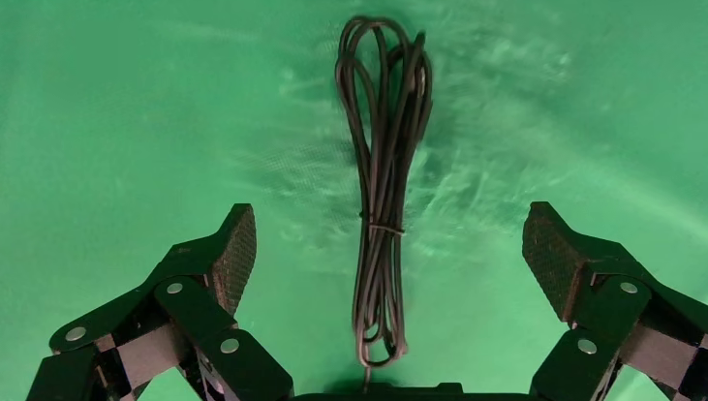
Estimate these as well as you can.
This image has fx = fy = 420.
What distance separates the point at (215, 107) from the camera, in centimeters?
16.2 centimeters.
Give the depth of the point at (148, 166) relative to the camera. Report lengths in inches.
6.6 inches.
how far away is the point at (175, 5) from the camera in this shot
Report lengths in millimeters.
149 millimeters.
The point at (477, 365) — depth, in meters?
0.216 meters.
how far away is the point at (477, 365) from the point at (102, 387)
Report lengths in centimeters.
18.1 centimeters.
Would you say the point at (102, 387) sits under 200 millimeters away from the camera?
Yep.
